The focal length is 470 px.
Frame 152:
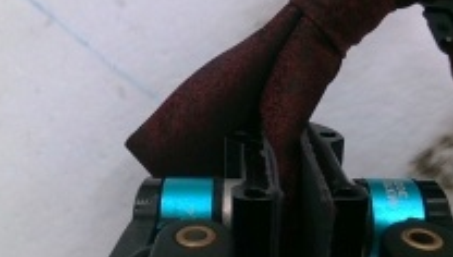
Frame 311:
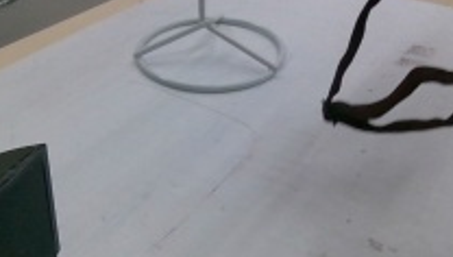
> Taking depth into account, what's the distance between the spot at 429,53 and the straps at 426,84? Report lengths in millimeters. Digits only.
63
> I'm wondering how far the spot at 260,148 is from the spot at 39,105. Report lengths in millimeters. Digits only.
178
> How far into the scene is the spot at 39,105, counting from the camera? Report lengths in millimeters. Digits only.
374
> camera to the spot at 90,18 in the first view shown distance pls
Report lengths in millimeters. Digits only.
173
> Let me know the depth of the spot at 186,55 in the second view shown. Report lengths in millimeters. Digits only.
438
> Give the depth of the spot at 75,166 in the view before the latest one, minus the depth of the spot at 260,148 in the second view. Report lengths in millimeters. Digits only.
-171
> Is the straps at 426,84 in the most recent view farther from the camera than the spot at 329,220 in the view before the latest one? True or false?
true
